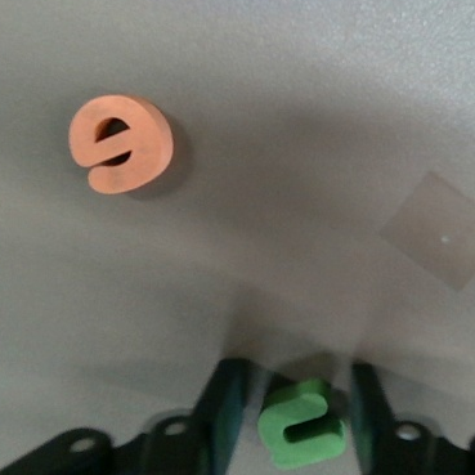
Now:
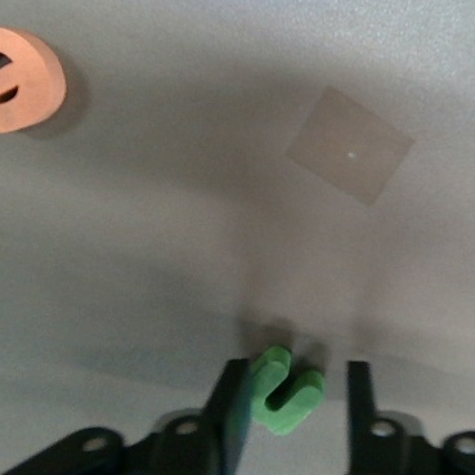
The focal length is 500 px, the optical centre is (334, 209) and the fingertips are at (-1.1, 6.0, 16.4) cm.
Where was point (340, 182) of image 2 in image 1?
[430, 264]
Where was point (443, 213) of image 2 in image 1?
out of view
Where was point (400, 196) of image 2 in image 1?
out of view
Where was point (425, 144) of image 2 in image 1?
out of view
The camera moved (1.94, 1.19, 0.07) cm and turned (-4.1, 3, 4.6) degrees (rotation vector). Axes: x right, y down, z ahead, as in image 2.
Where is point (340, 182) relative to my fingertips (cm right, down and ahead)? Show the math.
Same point in image 1: (430, 264)
Lens distortion: small
Without the rotation = (430, 264) rotated by (4.1, -3, -4.6) degrees = (405, 221)
Shift in x = 405 − 340 = 65 px
Pixels from centre = 405 − 334 = 71 px
Depth = (focal length × move right − pixels from centre × move ahead) / shift = (500 × 1.94 − 71 × 0.07) / 65 = (970 − 4.97) / 65 = 965.03 / 65 = 14.8 cm
Right of the camera = (x − centre x) × depth / focal length = (340 − 334) × 14.8 / 500 = 0.2 cm
Down from the camera = (y − centre y) × depth / focal length = (182 − 209) × 14.8 / 500 = -0.8 cm
Offset = (right, down, depth) − fingertips = (0.2, -0.8, 14.8) − (-1.1, 6.0, 16.4) = (1.3, -6.8, -1.6) cm
Between the fingers? no
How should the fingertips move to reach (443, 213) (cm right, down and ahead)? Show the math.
Same point in image 1: out of view, so can't triangulate
Estimated depth ≈ 15.1 cm
Right of the camera = (x − centre x) × depth / focal length = (443 − 334) × 15.1 / 500 = 3.3 cm
Down from the camera = (y − centre y) × depth / focal length = (213 − 209) × 15.1 / 500 = 0.1 cm
Offset = (right, down, depth) − fingertips = (3.3, 0.1, 15.1) − (-1.1, 6.0, 16.4) = (4.4, -5.9, -1.3) cm
Between the fingers? no
